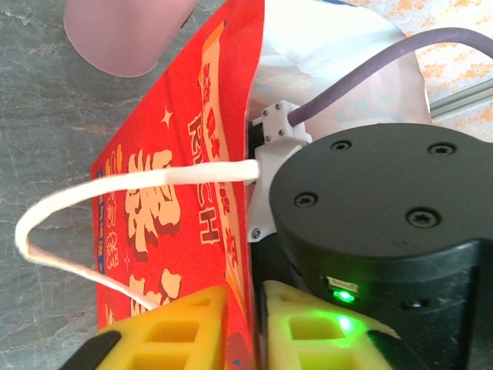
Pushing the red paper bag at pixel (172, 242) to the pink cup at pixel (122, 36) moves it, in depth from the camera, farther
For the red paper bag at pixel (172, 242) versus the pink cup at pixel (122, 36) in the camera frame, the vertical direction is down.
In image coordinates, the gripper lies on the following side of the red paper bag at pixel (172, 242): right.
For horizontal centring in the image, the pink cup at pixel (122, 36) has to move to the right.
